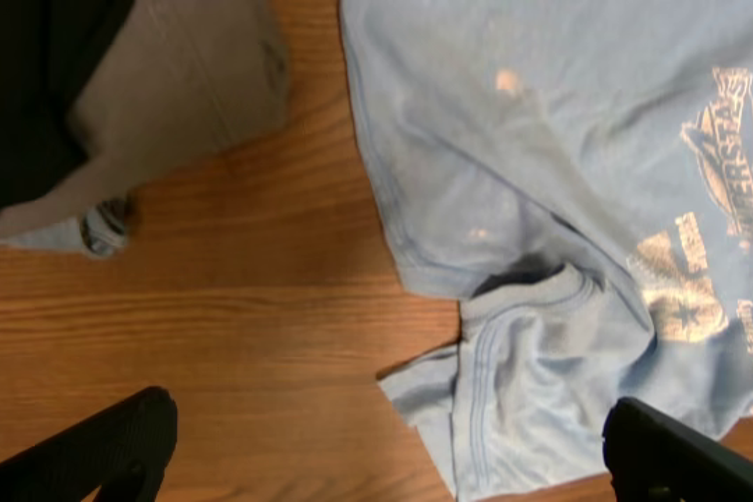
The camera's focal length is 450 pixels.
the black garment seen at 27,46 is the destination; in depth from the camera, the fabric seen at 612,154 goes closer
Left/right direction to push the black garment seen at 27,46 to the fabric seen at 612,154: right.
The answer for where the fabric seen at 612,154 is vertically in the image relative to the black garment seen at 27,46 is down.
